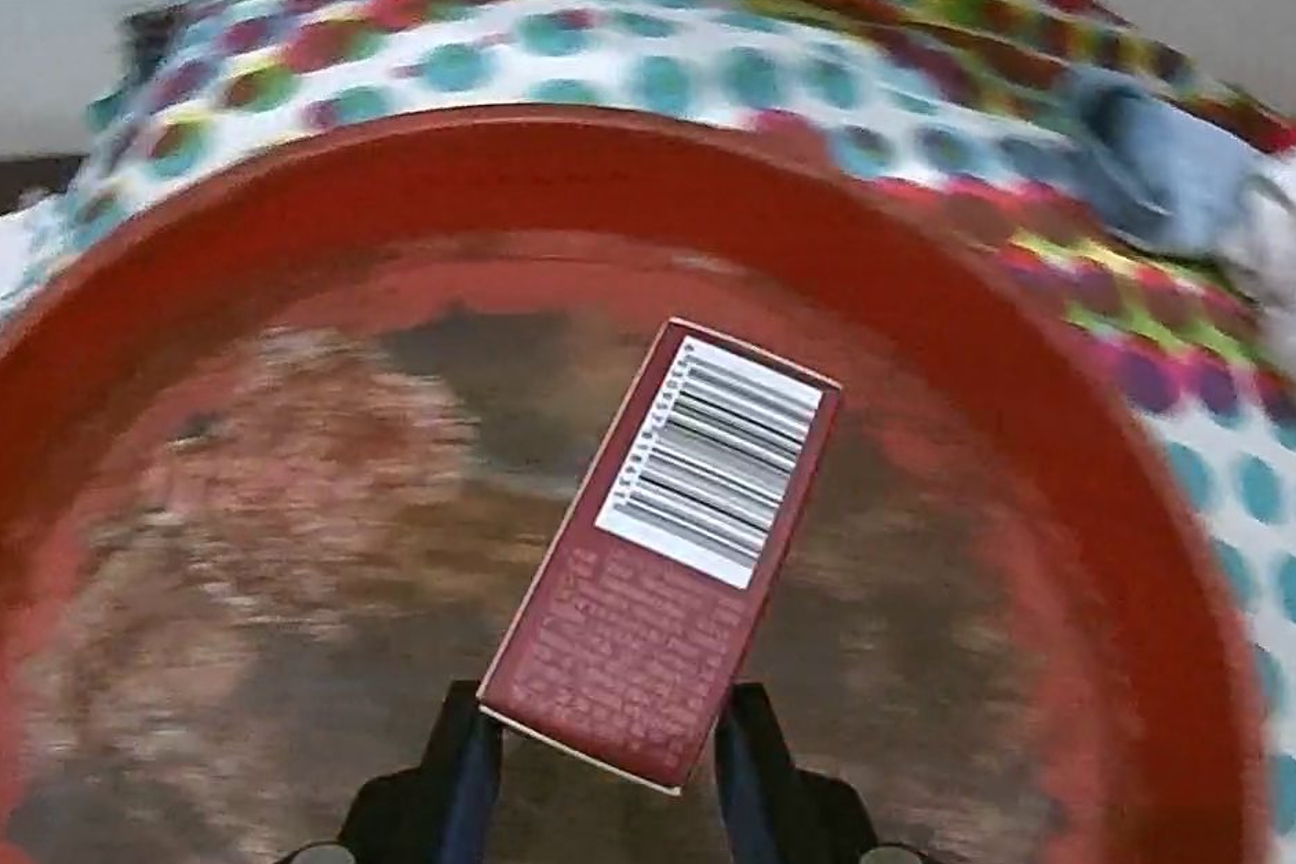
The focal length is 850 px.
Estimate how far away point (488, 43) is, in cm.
24.5
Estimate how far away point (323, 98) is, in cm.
23.3
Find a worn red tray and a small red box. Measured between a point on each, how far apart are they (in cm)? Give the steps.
Worn red tray: pixel (423, 233), depth ≈ 22.8 cm
Small red box: pixel (622, 649), depth ≈ 10.1 cm
Gap in the image plane ≈ 10.4 cm
Depth gap = 22.8 - 10.1 = 12.7 cm
Total distance = √(gap in the image plane² + depth gap²) = √(10.4² + 12.7²) = 16.4 cm
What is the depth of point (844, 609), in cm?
19.1
